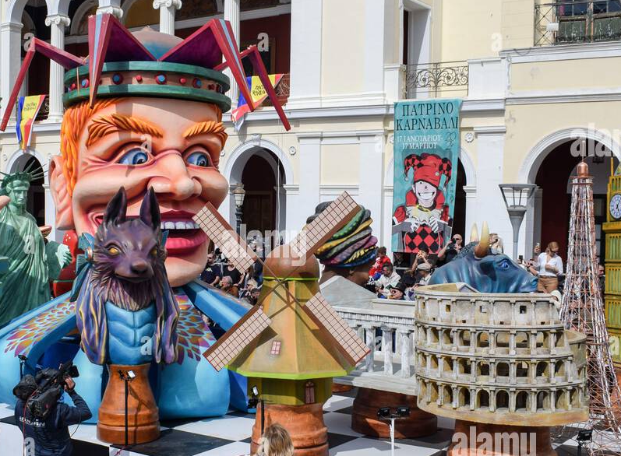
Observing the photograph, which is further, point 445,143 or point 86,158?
point 445,143

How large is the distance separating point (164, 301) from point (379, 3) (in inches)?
512

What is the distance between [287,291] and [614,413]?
288cm

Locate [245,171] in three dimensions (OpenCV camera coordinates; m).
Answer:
(-1.94, -1.68, 24.90)

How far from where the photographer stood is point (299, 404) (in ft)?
20.4

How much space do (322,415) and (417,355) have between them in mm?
1099

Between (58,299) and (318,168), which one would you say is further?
(318,168)

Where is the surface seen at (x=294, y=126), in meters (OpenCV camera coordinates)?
(-0.37, -2.36, 19.64)

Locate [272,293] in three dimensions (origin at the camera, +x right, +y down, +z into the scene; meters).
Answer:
(-0.29, 0.50, 6.29)

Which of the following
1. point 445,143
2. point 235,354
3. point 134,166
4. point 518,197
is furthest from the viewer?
point 445,143

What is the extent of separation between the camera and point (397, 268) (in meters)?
17.2

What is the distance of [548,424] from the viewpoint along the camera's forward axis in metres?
5.30

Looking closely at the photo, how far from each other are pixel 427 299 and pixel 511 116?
11.8 meters

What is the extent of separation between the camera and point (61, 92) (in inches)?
947

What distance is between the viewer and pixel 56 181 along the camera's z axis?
820 centimetres

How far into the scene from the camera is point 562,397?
5395 millimetres

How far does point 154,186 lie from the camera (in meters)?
7.22

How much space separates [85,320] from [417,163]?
40.2ft

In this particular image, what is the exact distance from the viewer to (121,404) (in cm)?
672

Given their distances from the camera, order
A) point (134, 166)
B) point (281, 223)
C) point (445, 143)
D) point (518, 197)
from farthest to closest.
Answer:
point (281, 223) > point (445, 143) > point (518, 197) > point (134, 166)

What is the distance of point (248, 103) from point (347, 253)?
1783mm

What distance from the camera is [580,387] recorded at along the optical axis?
5508 millimetres

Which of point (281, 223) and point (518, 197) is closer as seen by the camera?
point (518, 197)
